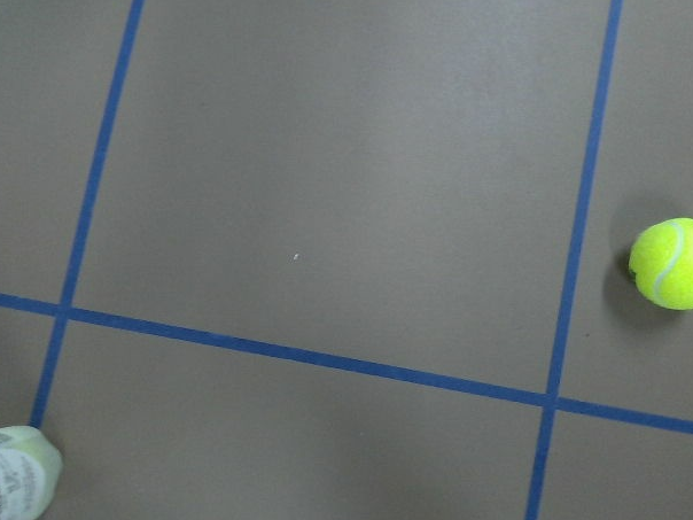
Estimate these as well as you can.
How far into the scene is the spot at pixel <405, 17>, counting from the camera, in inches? I'd say 17.3 inches.
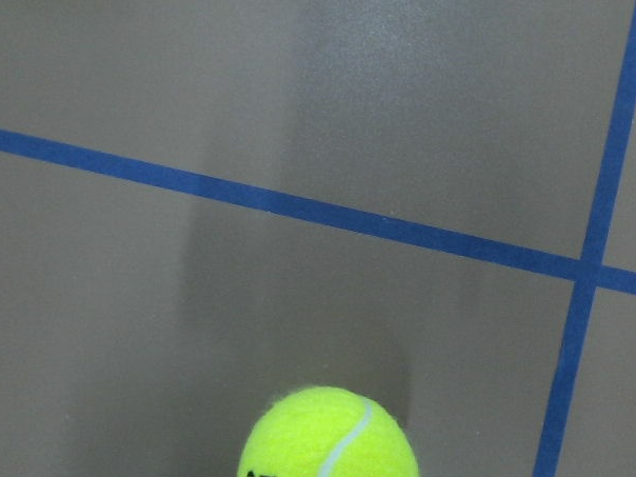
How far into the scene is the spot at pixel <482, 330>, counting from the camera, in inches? I'd say 8.9 inches.
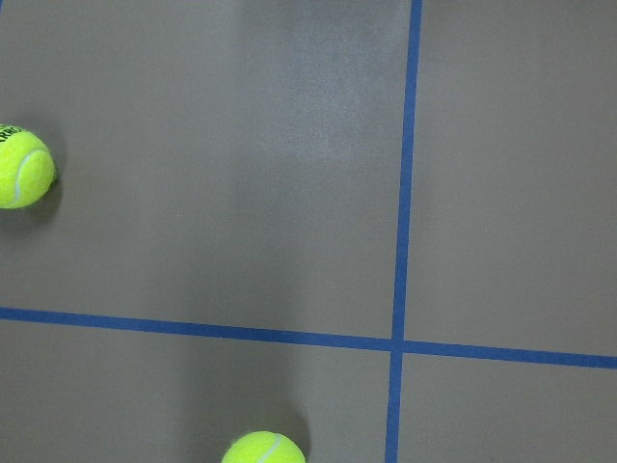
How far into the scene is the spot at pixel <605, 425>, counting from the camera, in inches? I'd say 14.4 inches.
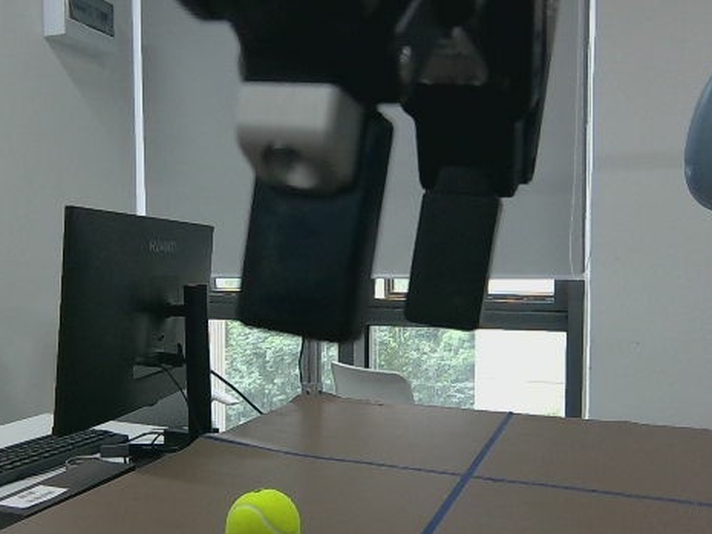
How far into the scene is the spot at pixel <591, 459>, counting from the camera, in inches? I'd say 38.6 inches.
